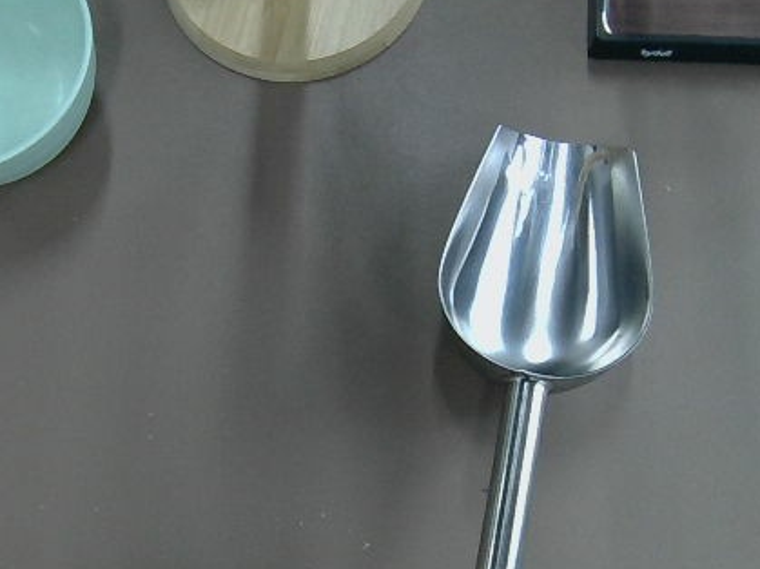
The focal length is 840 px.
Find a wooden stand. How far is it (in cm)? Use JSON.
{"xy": [265, 28], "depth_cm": 45.1}
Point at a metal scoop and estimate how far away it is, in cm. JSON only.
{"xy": [545, 278], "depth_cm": 40.3}
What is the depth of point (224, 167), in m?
0.448
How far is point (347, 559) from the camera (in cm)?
40.3
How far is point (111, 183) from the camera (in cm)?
45.0
